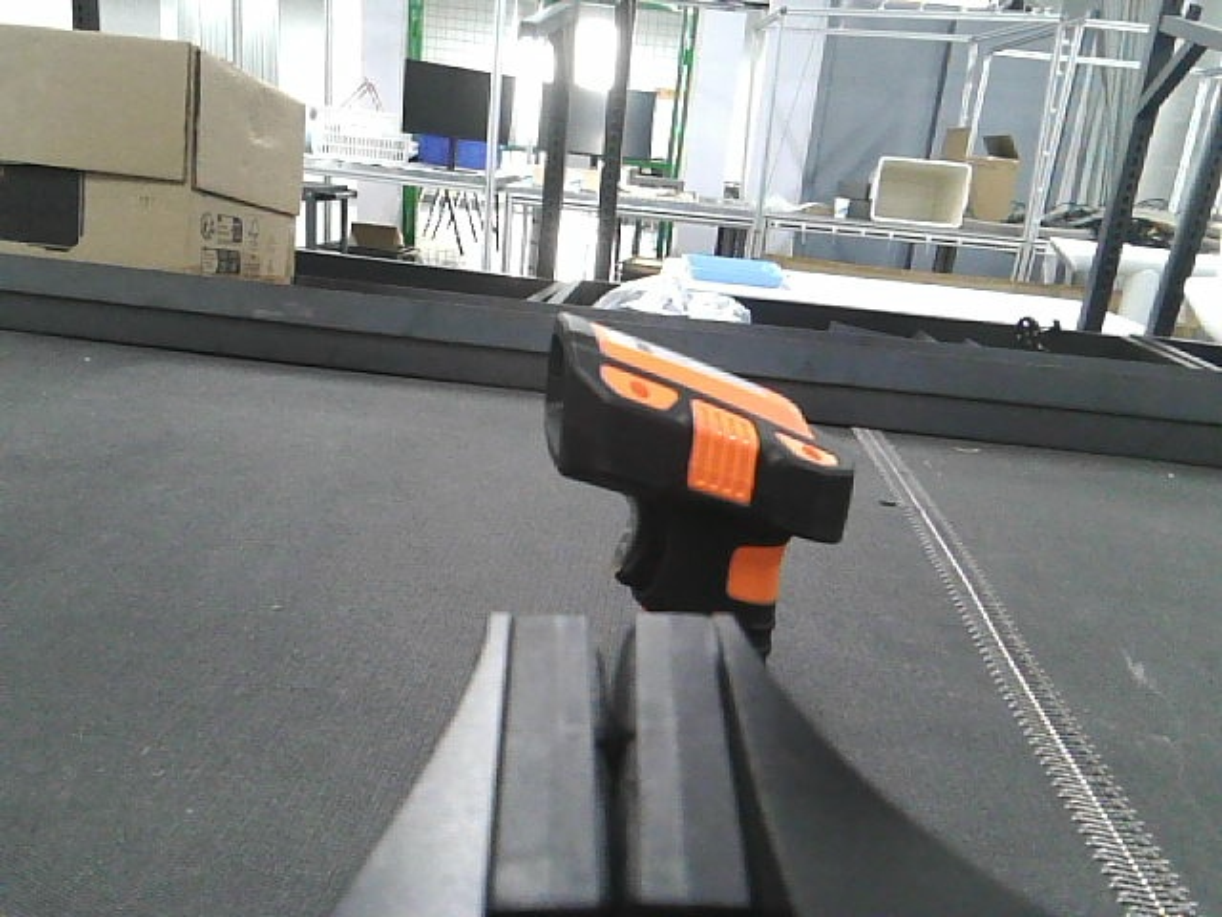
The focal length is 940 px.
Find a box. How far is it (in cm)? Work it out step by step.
Pixel: (155, 157)
Edge pixels: (133, 267), (158, 41)
Apparent span = sqrt((158 - 133)**2 + (267 - 41)**2) = 227 px
Real span ~ 21.5 cm
Distance from the camera = focal length * real span / apparent span = 940 * 21.5 / 227 = 89.0 cm
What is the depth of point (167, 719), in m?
0.386
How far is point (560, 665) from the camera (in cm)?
10.0
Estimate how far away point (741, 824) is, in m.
0.080
